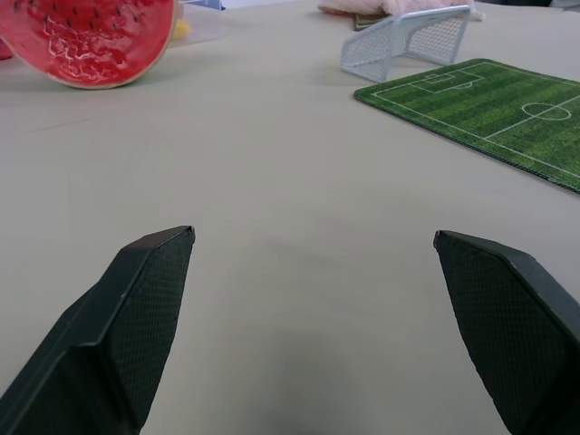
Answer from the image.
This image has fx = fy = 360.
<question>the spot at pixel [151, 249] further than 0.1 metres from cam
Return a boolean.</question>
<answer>false</answer>
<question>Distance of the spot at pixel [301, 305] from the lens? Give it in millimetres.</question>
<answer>130 millimetres</answer>
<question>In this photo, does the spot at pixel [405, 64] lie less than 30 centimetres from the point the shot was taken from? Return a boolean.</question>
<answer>false</answer>
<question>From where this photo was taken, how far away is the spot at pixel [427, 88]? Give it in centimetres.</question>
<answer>32.6 centimetres</answer>
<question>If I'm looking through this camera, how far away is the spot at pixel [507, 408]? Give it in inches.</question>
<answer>2.7 inches</answer>
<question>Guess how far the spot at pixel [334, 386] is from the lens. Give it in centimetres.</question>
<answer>10.6 centimetres</answer>
